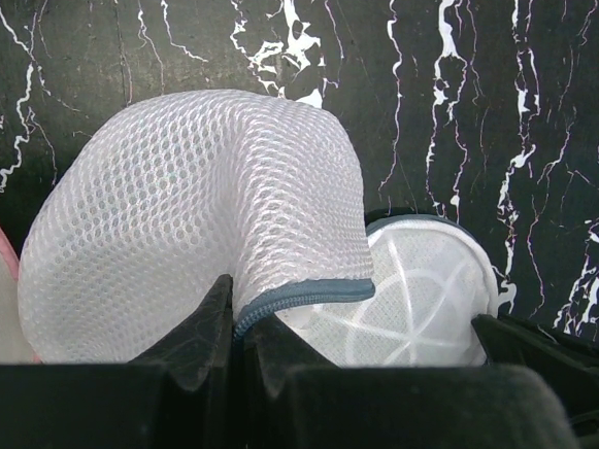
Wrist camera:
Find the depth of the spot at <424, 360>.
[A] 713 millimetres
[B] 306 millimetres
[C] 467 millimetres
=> [B] 306 millimetres
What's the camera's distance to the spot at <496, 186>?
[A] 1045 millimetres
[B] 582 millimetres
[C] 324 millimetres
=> [C] 324 millimetres
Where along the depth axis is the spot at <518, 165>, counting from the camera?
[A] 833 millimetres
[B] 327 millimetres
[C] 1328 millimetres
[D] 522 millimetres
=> [B] 327 millimetres
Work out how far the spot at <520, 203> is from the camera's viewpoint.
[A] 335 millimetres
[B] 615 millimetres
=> [A] 335 millimetres
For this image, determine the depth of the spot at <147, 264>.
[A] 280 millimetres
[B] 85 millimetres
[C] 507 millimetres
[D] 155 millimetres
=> [D] 155 millimetres
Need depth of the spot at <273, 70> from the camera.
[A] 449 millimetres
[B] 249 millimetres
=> [B] 249 millimetres
